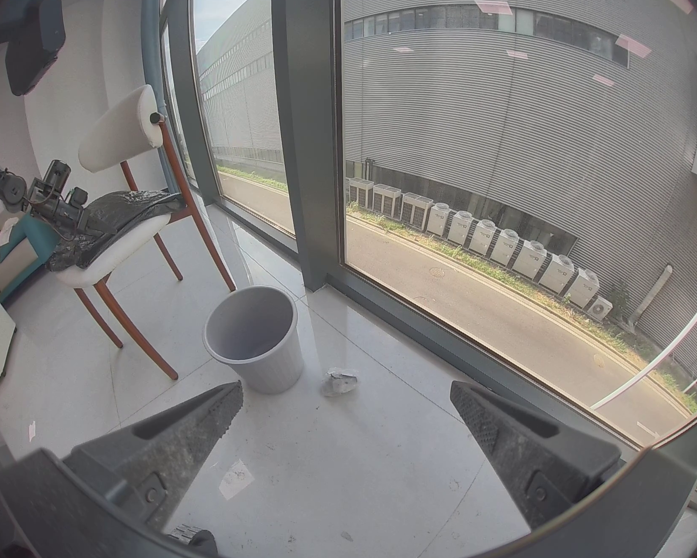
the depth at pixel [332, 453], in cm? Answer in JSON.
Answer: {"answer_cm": 43.7}
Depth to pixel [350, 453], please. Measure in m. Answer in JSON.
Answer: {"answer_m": 0.436}
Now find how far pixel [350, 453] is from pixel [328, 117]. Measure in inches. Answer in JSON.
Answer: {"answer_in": 33.8}
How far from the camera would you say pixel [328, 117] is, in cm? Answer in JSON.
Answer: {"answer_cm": 51.5}
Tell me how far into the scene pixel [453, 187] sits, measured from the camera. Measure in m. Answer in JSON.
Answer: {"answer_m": 0.453}
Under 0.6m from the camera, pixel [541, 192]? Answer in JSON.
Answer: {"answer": true}
